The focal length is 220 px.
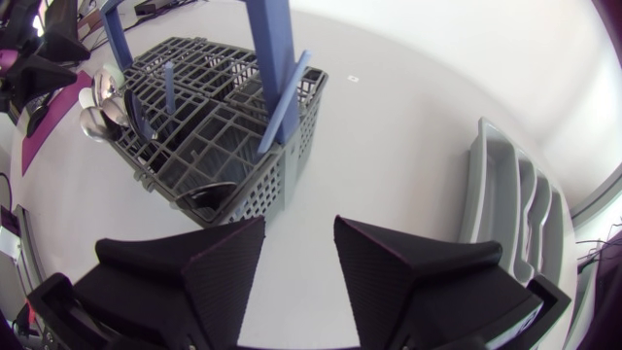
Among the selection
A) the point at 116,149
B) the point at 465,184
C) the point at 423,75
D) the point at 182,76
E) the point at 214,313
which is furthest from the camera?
the point at 423,75

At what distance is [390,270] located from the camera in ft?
0.199

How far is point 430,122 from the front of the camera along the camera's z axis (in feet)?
1.083

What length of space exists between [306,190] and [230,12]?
2.099ft

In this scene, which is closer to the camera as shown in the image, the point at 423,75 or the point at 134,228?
the point at 134,228

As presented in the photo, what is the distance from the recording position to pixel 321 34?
47.0cm

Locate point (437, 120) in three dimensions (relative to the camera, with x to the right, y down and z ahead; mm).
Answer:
(241, -78, 335)

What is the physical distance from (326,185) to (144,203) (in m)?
0.225

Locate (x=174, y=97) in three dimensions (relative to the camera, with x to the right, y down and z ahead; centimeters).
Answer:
(-10.0, -5.2, 14.7)

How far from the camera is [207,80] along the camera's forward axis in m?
0.168

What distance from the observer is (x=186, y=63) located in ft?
0.577

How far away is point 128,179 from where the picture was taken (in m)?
0.233

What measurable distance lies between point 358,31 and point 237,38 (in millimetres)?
315

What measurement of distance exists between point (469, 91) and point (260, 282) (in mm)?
594

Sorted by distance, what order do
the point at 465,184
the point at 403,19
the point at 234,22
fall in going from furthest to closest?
the point at 234,22 → the point at 403,19 → the point at 465,184

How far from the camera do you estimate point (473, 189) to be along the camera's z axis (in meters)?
0.227

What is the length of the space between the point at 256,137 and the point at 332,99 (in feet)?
0.763

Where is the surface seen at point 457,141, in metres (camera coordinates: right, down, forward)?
(0.268, -0.039, 0.313)

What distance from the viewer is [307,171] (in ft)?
0.854

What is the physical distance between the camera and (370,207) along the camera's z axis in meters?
0.240

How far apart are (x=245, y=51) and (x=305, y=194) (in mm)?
163

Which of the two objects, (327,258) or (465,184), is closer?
(327,258)

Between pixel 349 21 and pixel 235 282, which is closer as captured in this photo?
pixel 235 282
